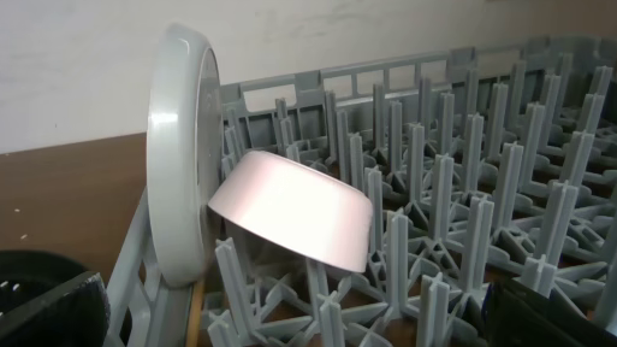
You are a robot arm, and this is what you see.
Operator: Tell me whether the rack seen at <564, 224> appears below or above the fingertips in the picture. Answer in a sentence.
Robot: In the picture, the rack seen at <564, 224> is above the fingertips.
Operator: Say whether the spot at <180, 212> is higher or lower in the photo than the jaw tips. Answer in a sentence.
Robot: In the photo, the spot at <180, 212> appears higher than the jaw tips.
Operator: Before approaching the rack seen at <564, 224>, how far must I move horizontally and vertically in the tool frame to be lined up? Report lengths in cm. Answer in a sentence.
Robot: To line the gripper up with the rack seen at <564, 224> in its own frame, it should move 18.4cm to the right and 8.2cm down.
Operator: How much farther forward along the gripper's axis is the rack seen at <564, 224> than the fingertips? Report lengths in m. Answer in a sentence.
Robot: Measured along the approach axis, the fingertips are short of the rack seen at <564, 224> by 0.146m.
